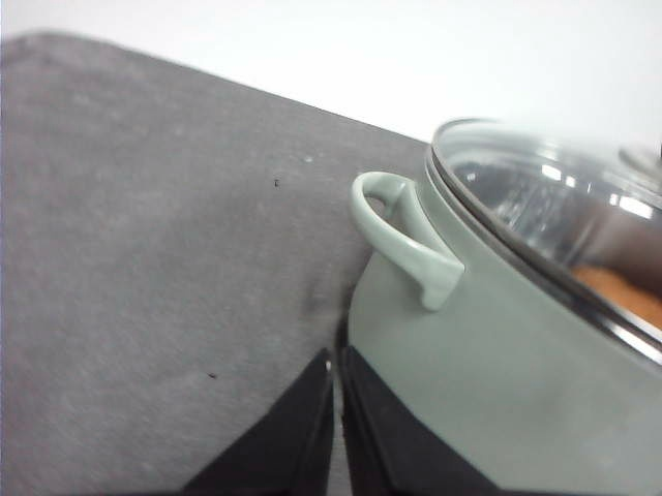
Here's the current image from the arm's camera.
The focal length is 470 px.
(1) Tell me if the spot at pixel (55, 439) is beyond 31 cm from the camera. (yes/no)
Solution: No.
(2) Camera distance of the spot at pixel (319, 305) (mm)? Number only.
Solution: 337
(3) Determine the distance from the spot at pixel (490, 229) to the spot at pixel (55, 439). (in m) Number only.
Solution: 0.205
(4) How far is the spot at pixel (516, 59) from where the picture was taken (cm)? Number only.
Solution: 69.1
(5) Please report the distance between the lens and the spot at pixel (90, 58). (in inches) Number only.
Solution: 23.5
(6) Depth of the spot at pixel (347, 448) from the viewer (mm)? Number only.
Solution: 110
